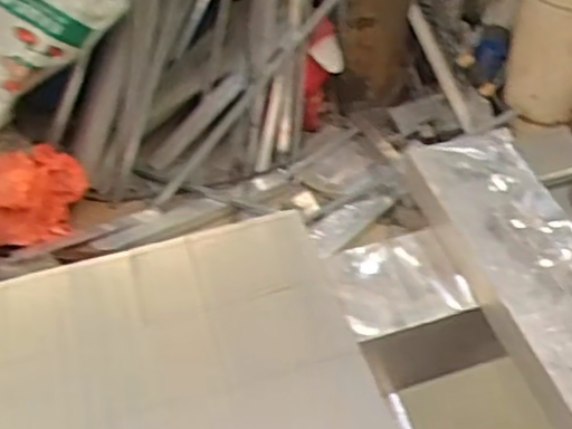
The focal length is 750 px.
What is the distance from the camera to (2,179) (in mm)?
1564

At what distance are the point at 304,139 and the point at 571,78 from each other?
641 mm

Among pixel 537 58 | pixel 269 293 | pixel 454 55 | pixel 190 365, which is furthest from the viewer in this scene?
pixel 454 55

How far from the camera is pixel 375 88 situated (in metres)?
1.924

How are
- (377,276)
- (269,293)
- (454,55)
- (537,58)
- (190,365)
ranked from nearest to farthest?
(190,365) → (269,293) → (377,276) → (537,58) → (454,55)

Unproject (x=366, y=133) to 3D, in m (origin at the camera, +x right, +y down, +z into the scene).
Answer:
(0.200, -0.200, 1.854)

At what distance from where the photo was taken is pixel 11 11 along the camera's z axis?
4.981 feet

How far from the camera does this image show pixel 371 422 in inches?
20.40

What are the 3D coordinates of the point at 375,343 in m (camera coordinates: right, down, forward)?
(0.076, 0.109, 0.633)

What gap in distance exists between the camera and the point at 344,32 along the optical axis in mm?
1822

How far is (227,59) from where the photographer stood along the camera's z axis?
1.755 meters

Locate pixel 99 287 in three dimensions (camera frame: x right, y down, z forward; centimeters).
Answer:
(-14.7, 5.8, 60.0)

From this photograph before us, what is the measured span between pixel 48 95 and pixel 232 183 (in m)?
0.472

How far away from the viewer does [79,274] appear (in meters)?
0.607

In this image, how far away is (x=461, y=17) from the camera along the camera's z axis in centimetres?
194.1

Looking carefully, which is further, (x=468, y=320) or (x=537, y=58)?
(x=537, y=58)

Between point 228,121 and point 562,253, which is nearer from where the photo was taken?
point 562,253

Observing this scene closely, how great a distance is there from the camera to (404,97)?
1952mm

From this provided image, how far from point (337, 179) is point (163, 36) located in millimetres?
562

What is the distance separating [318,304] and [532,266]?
0.180 meters

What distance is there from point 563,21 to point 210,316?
128.0 cm

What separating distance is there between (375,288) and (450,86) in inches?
50.48

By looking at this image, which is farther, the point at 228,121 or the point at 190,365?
the point at 228,121
